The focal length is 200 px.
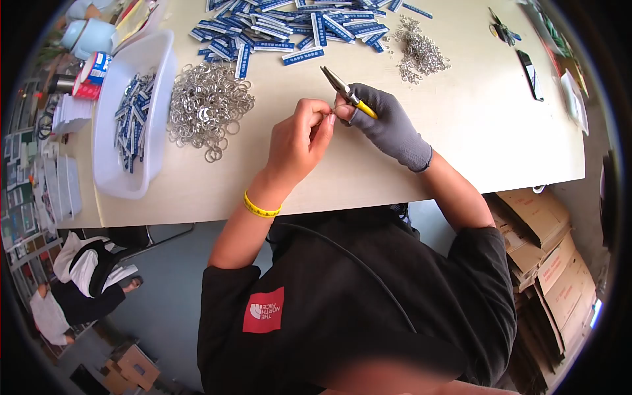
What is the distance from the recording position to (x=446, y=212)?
0.296m

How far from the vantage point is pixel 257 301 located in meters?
0.241

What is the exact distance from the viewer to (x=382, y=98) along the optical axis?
207 mm

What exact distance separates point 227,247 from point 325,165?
20.8 centimetres

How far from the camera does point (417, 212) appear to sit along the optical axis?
103.0 cm

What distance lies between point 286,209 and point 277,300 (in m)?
0.157

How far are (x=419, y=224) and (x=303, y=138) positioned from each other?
42.15 inches

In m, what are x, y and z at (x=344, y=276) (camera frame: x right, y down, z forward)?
(0.046, 0.093, 0.238)

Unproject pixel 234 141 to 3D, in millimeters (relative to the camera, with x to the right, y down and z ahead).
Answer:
(-126, -106, 324)

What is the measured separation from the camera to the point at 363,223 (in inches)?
13.62

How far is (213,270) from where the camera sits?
0.314 m

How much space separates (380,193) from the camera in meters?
0.325

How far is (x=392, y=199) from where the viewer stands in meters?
0.325

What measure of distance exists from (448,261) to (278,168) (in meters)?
0.277

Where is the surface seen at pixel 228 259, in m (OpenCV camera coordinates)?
(-0.131, 0.095, 0.311)

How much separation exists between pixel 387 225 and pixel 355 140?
149 mm

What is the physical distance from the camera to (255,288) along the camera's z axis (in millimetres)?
262
